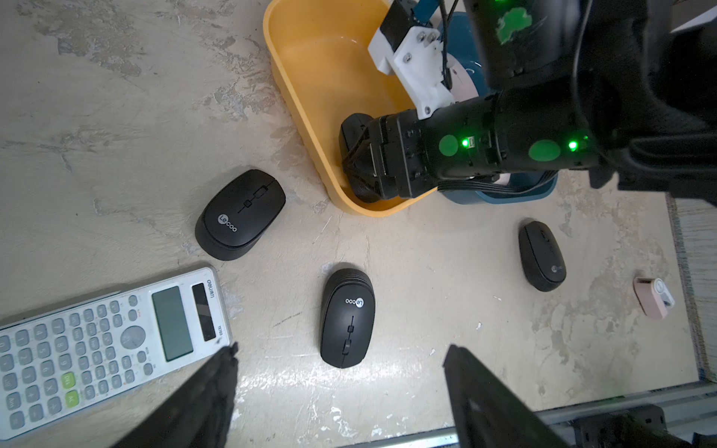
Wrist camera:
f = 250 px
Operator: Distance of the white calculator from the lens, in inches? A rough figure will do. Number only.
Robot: 8
